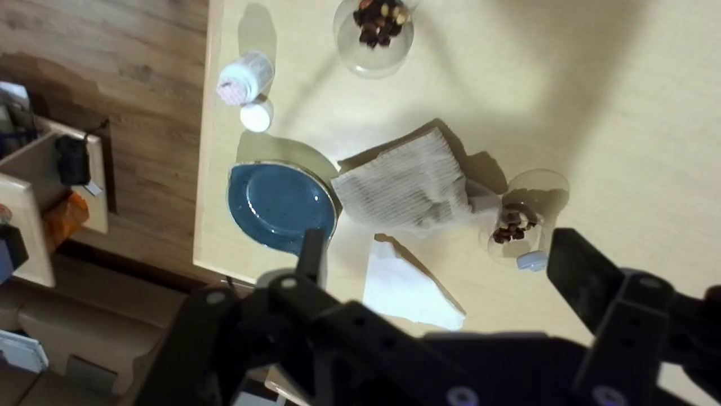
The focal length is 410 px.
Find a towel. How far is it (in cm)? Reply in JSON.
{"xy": [409, 192], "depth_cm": 60.7}
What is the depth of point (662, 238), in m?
0.617
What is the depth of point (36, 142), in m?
1.340
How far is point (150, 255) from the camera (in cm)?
193.0
